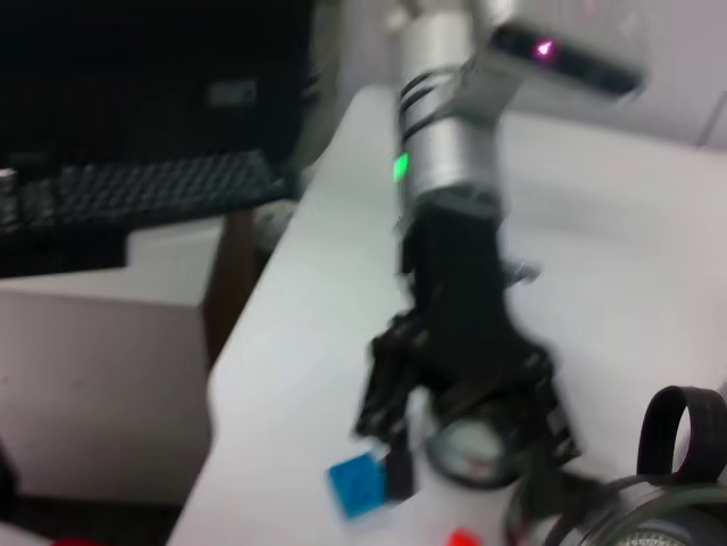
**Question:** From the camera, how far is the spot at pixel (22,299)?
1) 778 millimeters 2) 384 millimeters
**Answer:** 1) 778 millimeters

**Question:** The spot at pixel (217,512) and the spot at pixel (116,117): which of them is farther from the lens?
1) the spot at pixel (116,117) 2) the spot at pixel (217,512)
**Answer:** 1) the spot at pixel (116,117)

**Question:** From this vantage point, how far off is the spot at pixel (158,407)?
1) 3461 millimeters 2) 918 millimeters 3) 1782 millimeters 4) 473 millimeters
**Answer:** 2) 918 millimeters

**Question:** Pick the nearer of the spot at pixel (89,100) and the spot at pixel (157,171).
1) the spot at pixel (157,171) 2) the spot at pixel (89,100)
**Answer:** 2) the spot at pixel (89,100)

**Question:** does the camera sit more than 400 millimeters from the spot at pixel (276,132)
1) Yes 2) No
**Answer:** 1) Yes

